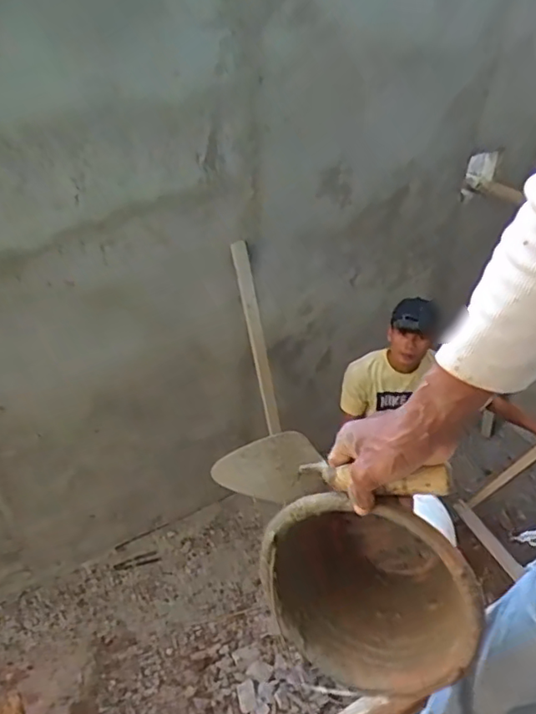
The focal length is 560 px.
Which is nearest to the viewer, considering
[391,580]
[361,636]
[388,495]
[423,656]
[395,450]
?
[395,450]

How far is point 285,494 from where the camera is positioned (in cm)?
67.9

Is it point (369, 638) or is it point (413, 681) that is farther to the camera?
point (369, 638)

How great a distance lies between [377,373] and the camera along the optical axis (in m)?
2.49

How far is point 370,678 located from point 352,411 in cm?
193.9

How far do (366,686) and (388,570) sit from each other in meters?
0.16

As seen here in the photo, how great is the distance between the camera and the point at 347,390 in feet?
8.39

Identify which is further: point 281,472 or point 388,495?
point 281,472

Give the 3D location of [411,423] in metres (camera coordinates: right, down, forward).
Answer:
(0.134, 0.062, 0.526)

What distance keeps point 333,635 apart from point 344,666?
3.8 centimetres

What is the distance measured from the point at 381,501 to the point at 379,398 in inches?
77.99

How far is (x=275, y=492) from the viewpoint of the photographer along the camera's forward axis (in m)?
0.68

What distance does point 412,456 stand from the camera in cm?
52.9

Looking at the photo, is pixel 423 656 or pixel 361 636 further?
pixel 361 636

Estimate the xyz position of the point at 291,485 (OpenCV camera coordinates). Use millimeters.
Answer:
(29, 154, 677)

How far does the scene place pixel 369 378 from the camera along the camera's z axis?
98.90 inches

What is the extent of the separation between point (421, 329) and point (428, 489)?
1.77 m

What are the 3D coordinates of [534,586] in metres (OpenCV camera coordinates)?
(0.310, 0.268, 0.654)

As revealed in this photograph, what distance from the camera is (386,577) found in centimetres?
80.4

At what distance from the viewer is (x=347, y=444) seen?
58.7 centimetres

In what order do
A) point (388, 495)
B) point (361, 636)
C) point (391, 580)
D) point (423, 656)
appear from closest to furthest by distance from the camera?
point (388, 495) → point (423, 656) → point (361, 636) → point (391, 580)

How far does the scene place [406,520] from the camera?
1.927ft

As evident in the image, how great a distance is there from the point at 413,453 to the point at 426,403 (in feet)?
0.16
